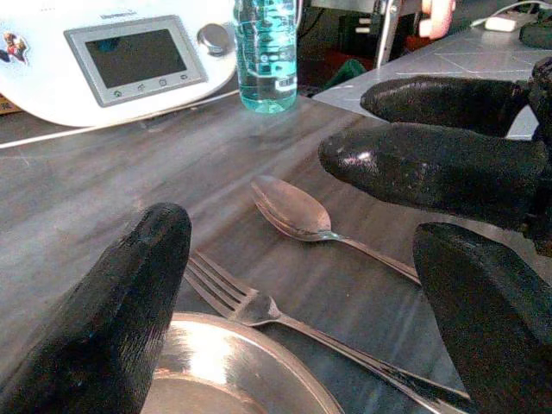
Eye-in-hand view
Can you tell if the spot at pixel (47, 191) is more than 0.7 m away from the camera?
A. No
B. Yes
=> A.
Camera-to-spot at pixel (433, 203) range?
A. 0.093 m
B. 0.055 m
=> A.
i need the depth for the spot at pixel (51, 147)
A. 0.361 m
B. 0.212 m
=> A.
